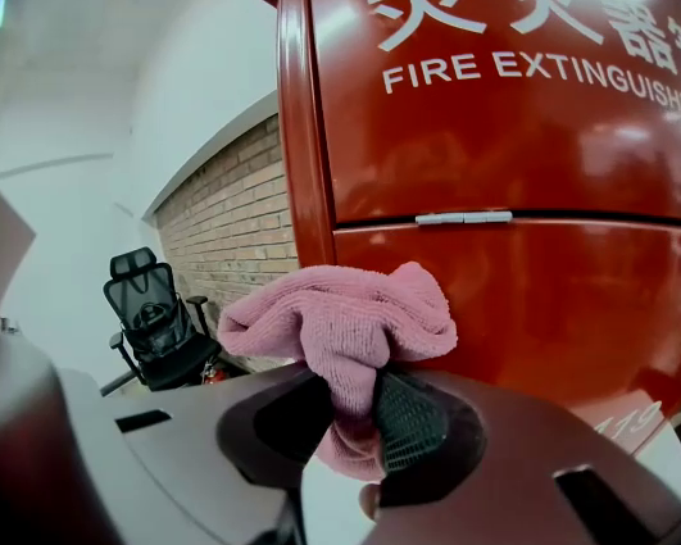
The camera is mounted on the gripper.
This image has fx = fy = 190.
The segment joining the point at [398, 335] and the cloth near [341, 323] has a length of 2.3 centimetres.
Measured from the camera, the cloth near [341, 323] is 7.3 centimetres away.
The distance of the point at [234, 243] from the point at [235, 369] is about 104.8 centimetres.
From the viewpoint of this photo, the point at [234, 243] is 86.8 centimetres away.
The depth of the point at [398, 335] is 7.5 centimetres.
